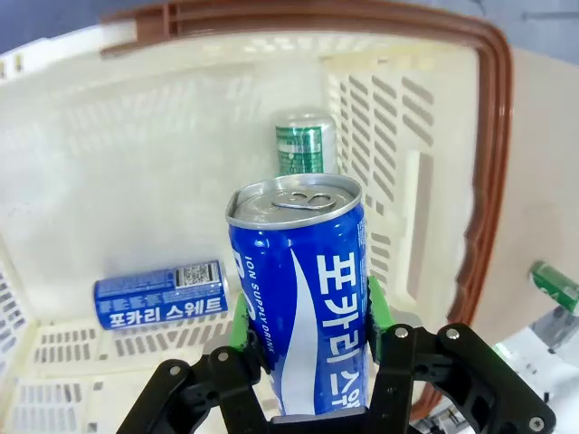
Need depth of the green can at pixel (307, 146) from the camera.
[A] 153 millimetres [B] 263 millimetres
[B]
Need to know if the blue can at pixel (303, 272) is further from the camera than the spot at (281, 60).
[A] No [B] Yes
[A]
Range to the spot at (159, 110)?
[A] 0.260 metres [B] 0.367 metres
[A]
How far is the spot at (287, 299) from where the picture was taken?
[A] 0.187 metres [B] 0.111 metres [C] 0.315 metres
[B]
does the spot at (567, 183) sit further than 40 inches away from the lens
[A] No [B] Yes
[A]
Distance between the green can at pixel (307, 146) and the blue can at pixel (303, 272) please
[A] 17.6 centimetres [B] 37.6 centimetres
[A]
